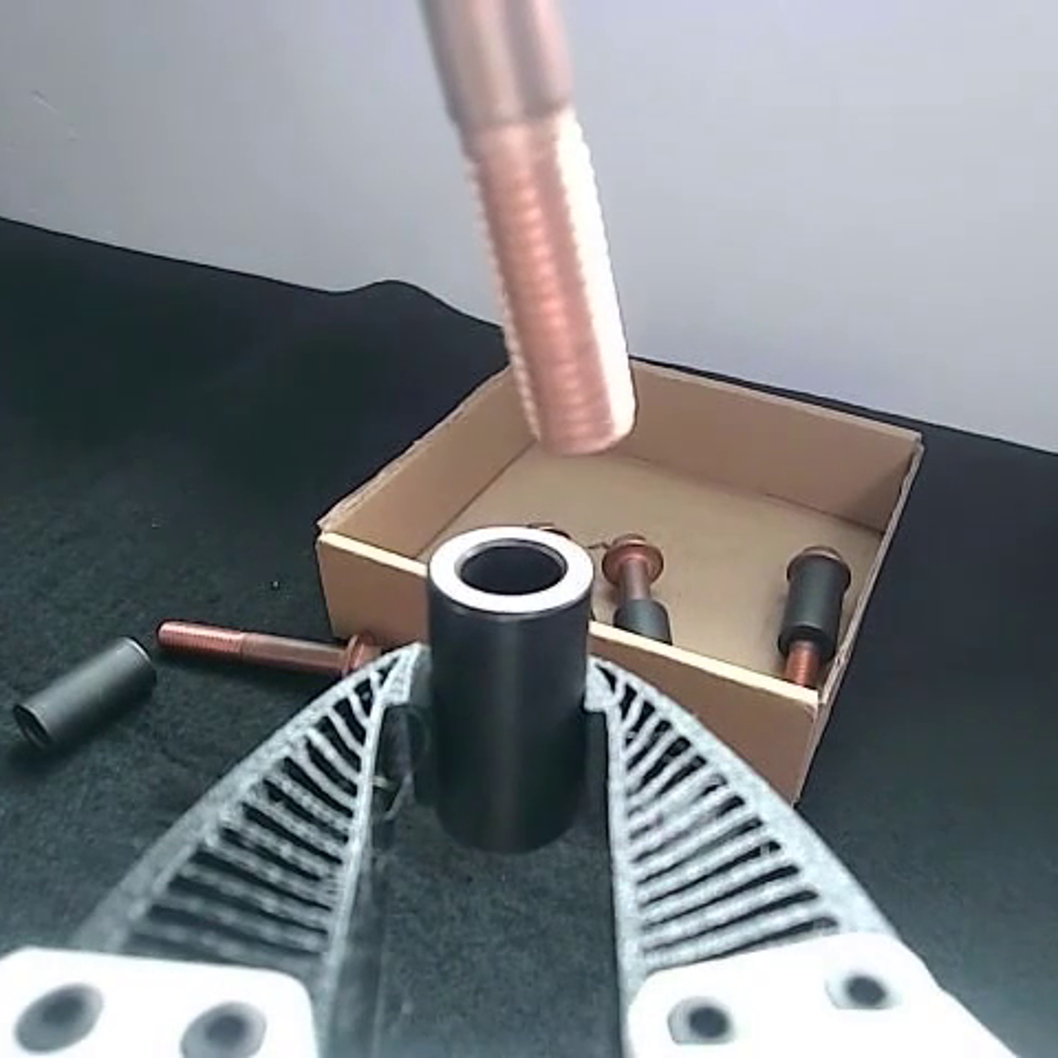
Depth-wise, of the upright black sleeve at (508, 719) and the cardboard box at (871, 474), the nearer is the upright black sleeve.
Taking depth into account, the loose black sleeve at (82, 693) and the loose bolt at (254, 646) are five centimetres apart.
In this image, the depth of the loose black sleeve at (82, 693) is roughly twenty-eight centimetres.
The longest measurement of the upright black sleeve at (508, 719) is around four centimetres.
